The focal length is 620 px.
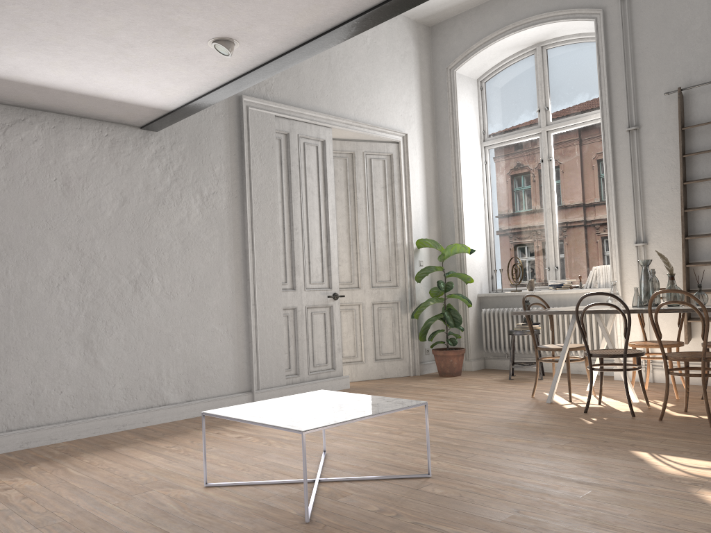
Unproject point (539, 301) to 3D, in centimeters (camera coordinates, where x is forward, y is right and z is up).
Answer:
(720, 215, -35)

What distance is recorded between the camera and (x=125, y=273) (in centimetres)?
497

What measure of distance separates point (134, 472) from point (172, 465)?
0.22m

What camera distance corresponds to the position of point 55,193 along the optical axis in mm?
4635

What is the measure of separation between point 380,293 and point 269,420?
4402 millimetres

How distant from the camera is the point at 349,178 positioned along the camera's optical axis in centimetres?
721

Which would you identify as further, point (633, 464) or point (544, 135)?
point (544, 135)

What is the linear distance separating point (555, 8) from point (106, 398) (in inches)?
236

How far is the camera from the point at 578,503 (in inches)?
108

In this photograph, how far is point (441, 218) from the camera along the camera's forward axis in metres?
7.88

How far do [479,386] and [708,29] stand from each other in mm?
3986

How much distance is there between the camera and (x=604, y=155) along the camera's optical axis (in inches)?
250

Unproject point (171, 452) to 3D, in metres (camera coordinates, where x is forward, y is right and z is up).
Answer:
(4.04, -1.21, -1.19)

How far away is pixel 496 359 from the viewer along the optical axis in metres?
7.60

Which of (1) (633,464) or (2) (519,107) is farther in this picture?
(2) (519,107)

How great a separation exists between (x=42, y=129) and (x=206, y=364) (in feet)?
7.54

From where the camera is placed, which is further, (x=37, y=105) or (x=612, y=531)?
(x=37, y=105)

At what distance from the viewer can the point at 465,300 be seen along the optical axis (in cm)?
717

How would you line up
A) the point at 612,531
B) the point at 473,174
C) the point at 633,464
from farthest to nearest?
the point at 473,174
the point at 633,464
the point at 612,531

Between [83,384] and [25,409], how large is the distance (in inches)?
16.9

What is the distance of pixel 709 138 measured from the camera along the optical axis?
566 centimetres

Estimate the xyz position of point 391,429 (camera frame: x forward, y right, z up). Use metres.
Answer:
(4.45, 0.26, -1.14)

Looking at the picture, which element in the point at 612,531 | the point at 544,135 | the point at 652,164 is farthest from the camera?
the point at 544,135
